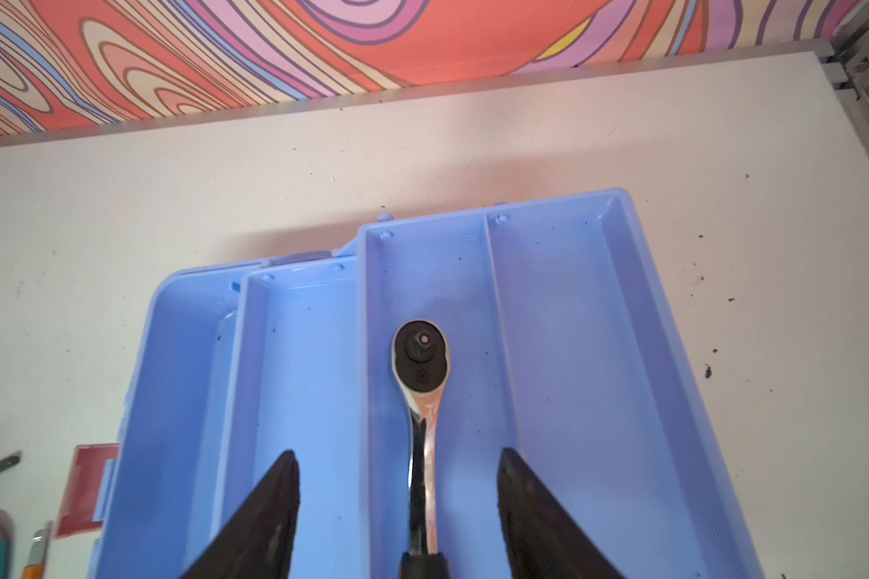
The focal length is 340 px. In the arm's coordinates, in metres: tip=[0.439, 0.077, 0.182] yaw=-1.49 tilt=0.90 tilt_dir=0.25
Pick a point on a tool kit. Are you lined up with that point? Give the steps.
Tool kit: at (572, 340)
Going straight down, the gripper lands at: (411, 458)
Error right in the picture ≈ 0.073 m
Error up in the picture ≈ 0.044 m
Picture right, in the arm's axes = (cos(yaw), sin(yaw)) = (cos(-1.49), sin(-1.49)) = (0.081, -0.997)
Picture up, in the arm's axes = (-sin(yaw), cos(yaw)) = (0.997, 0.081)
Move = error right × picture right + error up × picture up = 0.073 × (0.081, -0.997) + 0.044 × (0.997, 0.081) = (0.050, -0.069) m
Target = tip + move = (0.439, 0.077) + (0.050, -0.069) = (0.489, 0.008) m
Distance to move = √(0.050² + (-0.069)²) = 0.085 m
Lined up (within 0.02 m)? 0.085 ≥ 0.02, so no
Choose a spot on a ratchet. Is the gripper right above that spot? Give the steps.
Ratchet: at (419, 360)
Going straight down, the gripper lands at: (411, 458)
Error right in the picture ≈ 0.006 m
Error up in the picture ≈ 0.035 m
Picture right, in the arm's axes = (cos(yaw), sin(yaw)) = (cos(-1.49), sin(-1.49)) = (0.081, -0.997)
Picture up, in the arm's axes = (-sin(yaw), cos(yaw)) = (0.997, 0.081)
Move = error right × picture right + error up × picture up = 0.006 × (0.081, -0.997) + 0.035 × (0.997, 0.081) = (0.035, -0.003) m
Target = tip + move = (0.439, 0.077) + (0.035, -0.003) = (0.474, 0.074) m
Distance to move = √(0.035² + (-0.003)²) = 0.035 m
Lined up (within 0.02 m)? 0.035 ≥ 0.02, so no
